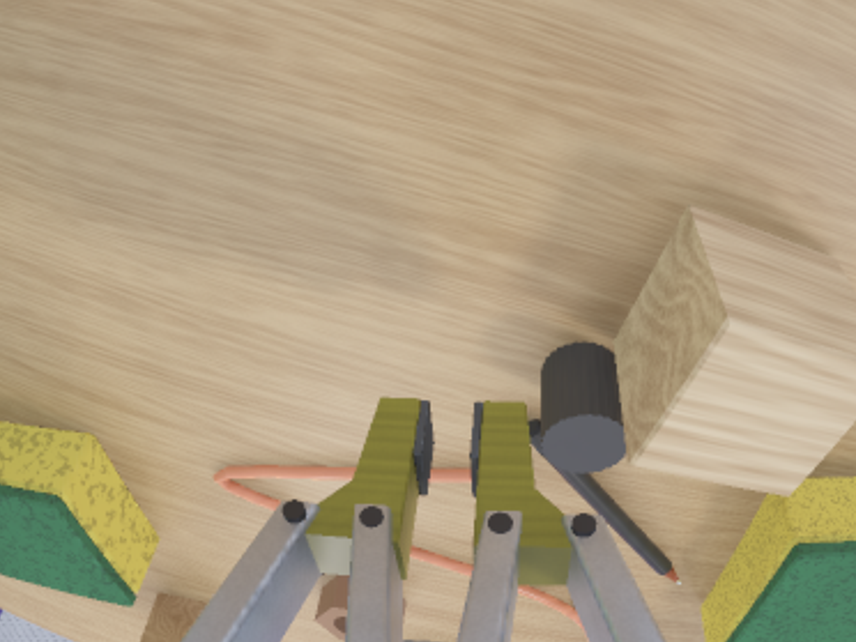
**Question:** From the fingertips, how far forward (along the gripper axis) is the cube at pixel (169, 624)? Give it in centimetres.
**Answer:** 2.0 centimetres

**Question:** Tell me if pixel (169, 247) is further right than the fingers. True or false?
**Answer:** false

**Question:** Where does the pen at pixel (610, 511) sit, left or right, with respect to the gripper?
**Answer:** right

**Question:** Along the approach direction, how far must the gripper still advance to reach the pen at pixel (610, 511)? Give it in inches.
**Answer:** 1.2 inches

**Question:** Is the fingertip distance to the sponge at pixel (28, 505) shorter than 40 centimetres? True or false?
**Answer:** true

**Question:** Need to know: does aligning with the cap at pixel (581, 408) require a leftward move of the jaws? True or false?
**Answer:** false

